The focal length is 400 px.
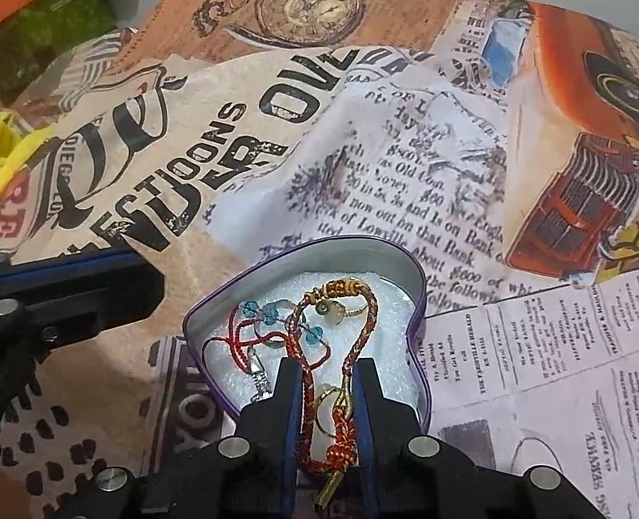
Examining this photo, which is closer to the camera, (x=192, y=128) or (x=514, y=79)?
(x=192, y=128)

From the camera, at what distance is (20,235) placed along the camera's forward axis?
0.248 meters

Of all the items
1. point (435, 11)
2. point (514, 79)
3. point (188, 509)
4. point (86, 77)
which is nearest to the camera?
point (188, 509)

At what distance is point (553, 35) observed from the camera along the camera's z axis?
42.3 cm

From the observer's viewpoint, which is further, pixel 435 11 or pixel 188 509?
pixel 435 11

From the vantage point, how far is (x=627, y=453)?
11.9 cm

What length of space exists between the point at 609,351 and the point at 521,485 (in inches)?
5.30

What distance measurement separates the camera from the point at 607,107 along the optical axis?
13.86 inches

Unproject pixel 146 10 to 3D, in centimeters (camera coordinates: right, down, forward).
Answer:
(-71.2, -103.6, 129.1)

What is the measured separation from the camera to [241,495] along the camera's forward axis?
0.217ft

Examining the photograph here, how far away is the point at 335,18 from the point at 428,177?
0.310m

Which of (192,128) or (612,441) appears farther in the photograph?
(192,128)

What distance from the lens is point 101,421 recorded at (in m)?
0.142

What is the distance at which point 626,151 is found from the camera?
10.61 inches

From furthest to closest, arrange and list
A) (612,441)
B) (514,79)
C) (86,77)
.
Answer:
(86,77) → (514,79) → (612,441)

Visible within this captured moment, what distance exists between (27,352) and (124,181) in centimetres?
19.3

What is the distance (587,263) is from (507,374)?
9.0 cm

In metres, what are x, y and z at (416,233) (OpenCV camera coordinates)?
(0.051, -0.014, 0.203)

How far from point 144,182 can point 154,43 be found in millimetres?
336

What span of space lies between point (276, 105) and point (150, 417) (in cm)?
20.6

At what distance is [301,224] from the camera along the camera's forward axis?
21.1cm

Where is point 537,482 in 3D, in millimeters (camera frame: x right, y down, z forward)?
(43, 43, 60)

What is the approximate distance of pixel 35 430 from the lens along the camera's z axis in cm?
12.9
